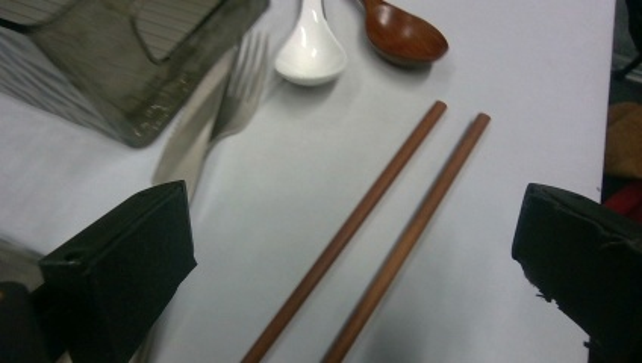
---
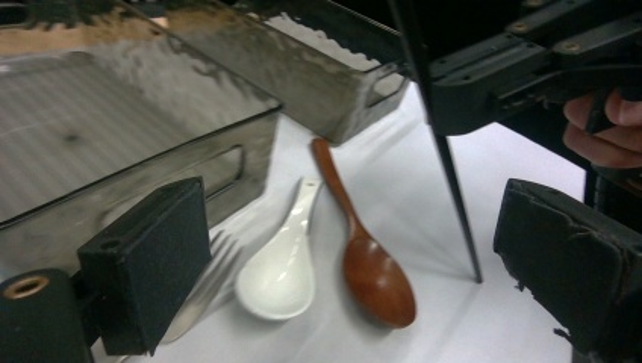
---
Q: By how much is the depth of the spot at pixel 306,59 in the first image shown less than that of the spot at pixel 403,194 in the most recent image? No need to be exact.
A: 0.09 m
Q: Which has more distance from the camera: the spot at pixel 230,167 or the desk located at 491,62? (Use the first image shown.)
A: the desk located at 491,62
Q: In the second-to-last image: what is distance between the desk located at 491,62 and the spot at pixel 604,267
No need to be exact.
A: 0.18 m
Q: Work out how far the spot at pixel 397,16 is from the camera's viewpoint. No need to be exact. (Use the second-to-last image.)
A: 0.21 m
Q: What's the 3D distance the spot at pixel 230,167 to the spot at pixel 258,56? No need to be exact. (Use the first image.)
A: 0.08 m
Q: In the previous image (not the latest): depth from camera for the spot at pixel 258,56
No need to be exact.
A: 0.21 m
